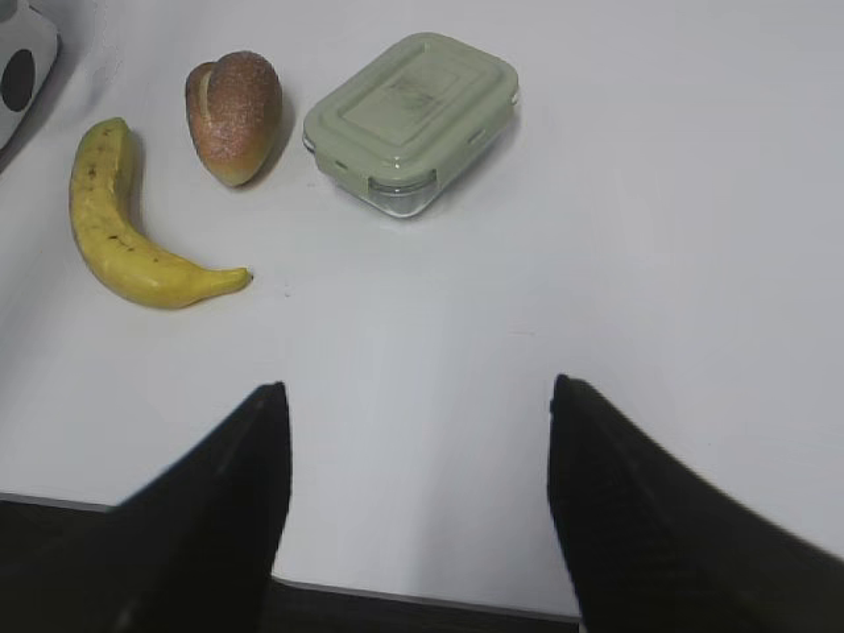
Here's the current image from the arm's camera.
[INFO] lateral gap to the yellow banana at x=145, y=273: 16 cm to the left.
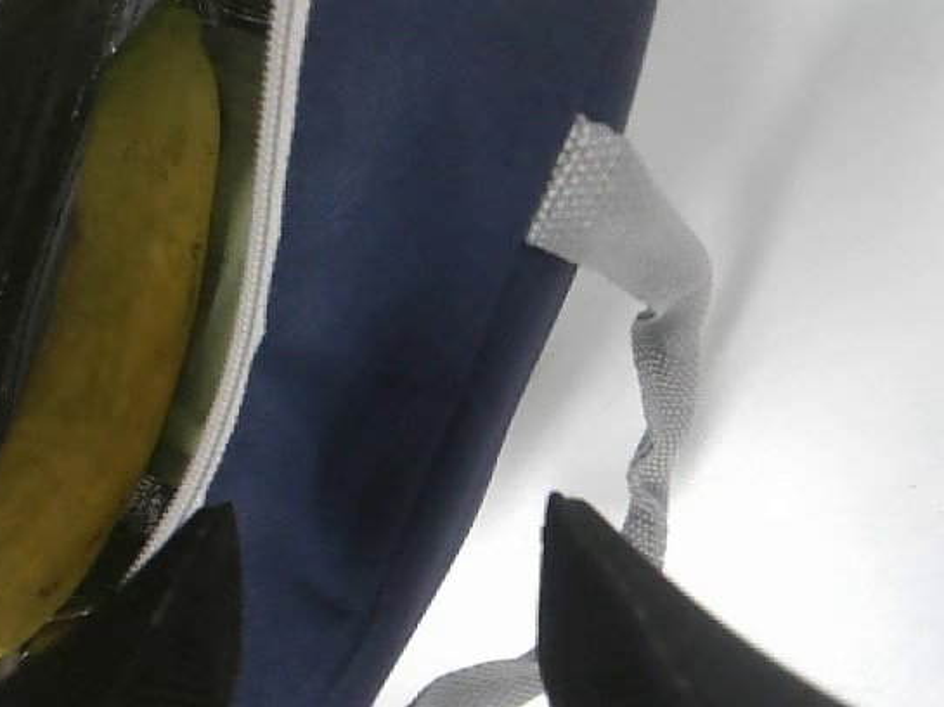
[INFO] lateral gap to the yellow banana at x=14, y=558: 10 cm to the left.
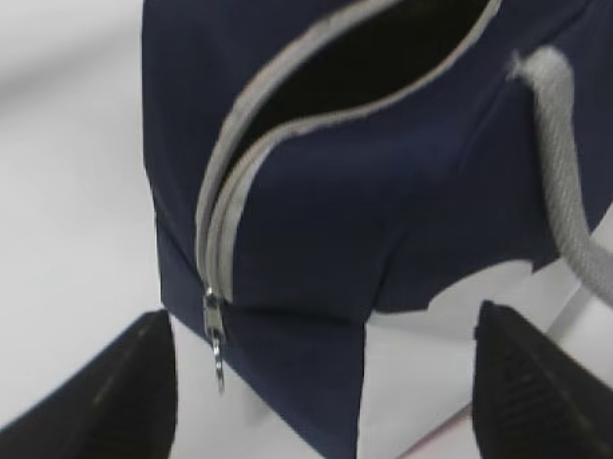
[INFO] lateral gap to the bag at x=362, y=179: 1 cm to the right.
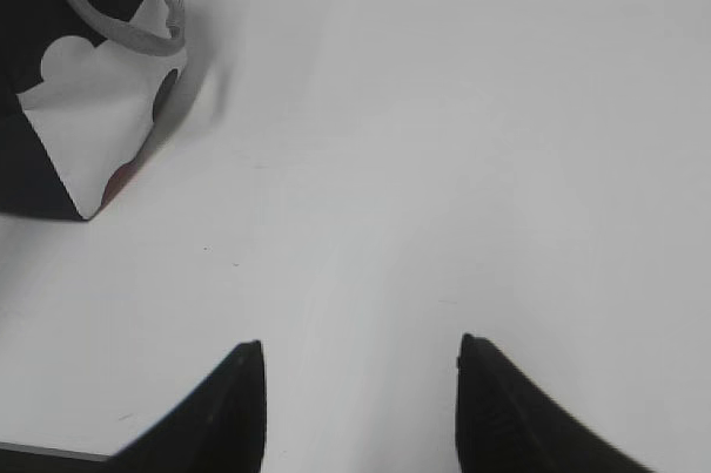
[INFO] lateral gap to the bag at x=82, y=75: 18 cm to the left.
